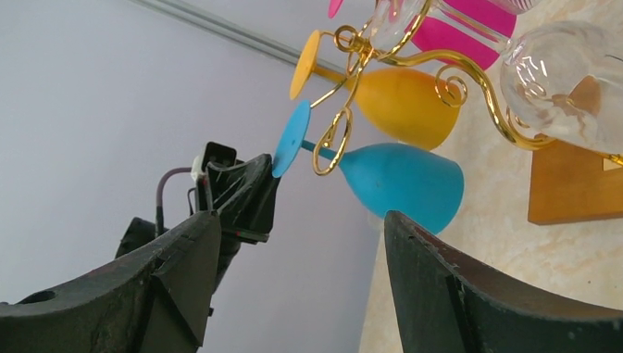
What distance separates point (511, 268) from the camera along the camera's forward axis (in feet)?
1.713

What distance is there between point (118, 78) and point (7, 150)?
246 mm

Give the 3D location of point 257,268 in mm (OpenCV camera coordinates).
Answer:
(-113, 192, 848)

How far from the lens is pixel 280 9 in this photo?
0.843 meters

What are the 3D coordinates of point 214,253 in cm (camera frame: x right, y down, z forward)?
(-3.4, 2.7, 14.0)

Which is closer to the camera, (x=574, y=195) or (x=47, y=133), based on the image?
(x=574, y=195)

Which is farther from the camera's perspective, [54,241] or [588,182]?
[54,241]

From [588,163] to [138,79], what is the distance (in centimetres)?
81.2

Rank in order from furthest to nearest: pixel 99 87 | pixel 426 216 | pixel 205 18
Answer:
pixel 205 18 > pixel 99 87 > pixel 426 216

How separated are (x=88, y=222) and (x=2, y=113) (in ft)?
0.868

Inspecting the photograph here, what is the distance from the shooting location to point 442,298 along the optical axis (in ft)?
0.287

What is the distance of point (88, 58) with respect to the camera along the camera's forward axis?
0.819 metres

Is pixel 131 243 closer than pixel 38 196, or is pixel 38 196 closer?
pixel 131 243

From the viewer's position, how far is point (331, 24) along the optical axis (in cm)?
84.9

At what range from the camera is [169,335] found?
3.80 inches

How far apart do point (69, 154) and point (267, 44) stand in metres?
0.485

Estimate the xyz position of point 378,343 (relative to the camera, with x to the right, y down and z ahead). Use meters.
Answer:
(0.126, 0.314, 0.763)

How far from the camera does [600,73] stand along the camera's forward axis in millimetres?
228

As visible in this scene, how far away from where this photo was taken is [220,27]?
2.983 ft

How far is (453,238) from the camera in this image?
25.73 inches

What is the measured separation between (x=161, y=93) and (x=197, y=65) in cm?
10.5

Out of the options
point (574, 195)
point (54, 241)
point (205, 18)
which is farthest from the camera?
point (205, 18)

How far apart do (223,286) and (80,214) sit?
0.307 meters
